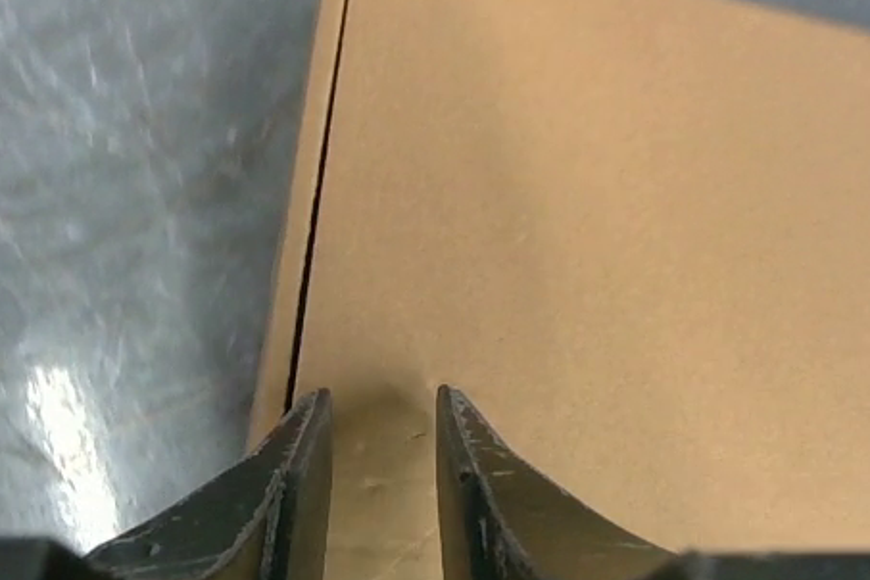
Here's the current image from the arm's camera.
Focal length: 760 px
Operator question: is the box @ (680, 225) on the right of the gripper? yes
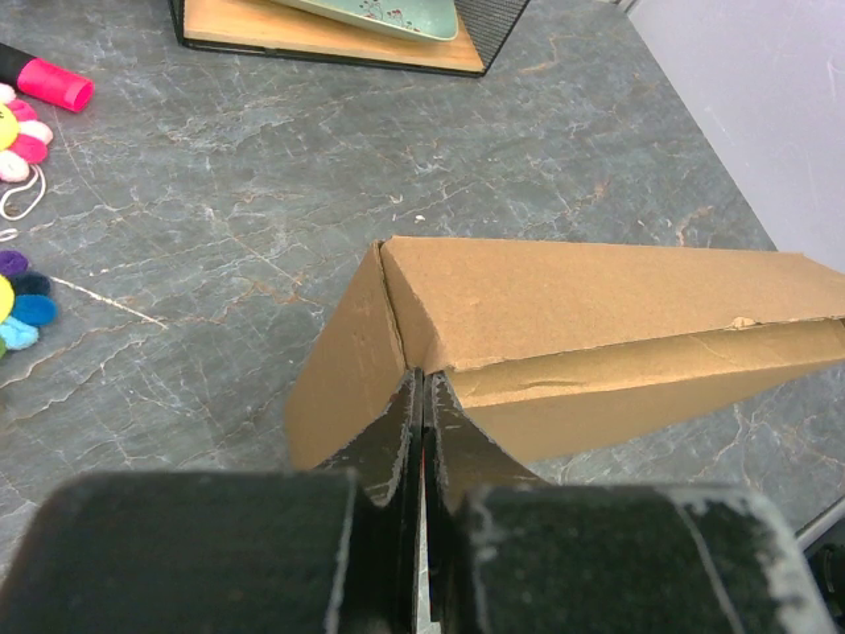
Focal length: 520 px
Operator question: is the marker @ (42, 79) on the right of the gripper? no
